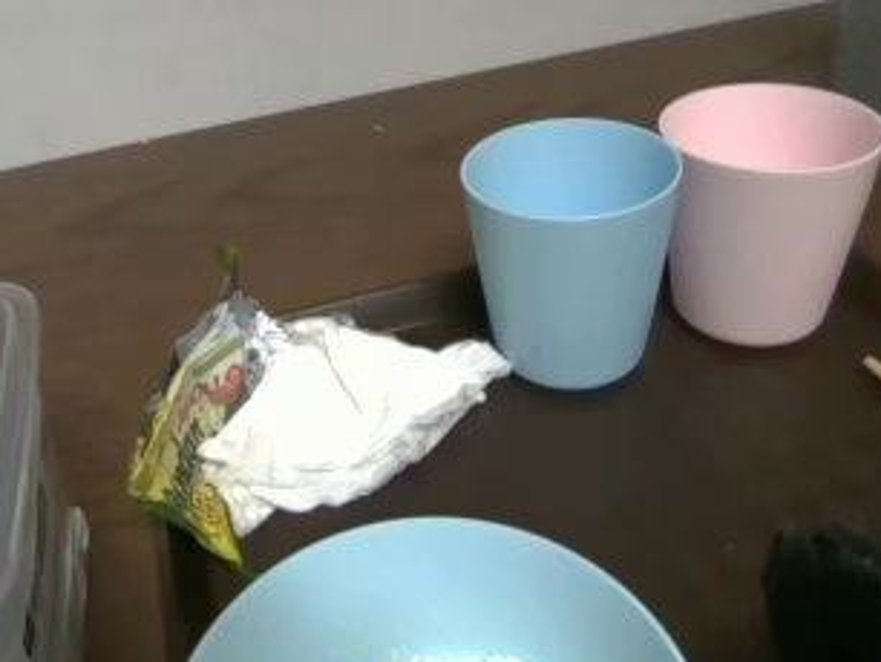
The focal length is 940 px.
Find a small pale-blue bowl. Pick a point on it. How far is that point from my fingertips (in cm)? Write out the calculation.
Where the fingertips would meet: pixel (320, 574), depth ≈ 9.5 cm
Small pale-blue bowl: pixel (447, 588), depth ≈ 24.7 cm
Forward = object depth - fingertip depth = 24.7 - 9.5 = 15.2 cm
Right of the fingertips ≈ 3.2 cm
Down from the fingertips ≈ 5.8 cm
Distance = √(forward² + right² + down²) = √(15.2² + 3.2² + 5.8²) = 16.6 cm
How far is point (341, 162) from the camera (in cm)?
55.0
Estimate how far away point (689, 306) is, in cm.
36.3
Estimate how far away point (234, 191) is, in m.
0.54
